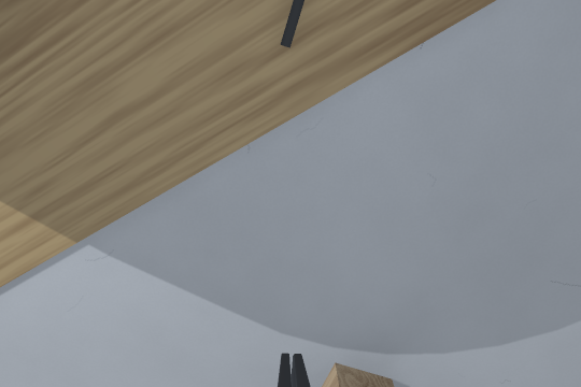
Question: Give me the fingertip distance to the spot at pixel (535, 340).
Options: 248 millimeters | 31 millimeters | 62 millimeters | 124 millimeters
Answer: 124 millimeters

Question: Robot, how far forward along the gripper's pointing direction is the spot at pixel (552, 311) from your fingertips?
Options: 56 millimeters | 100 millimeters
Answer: 56 millimeters

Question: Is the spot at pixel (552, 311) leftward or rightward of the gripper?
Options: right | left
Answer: right

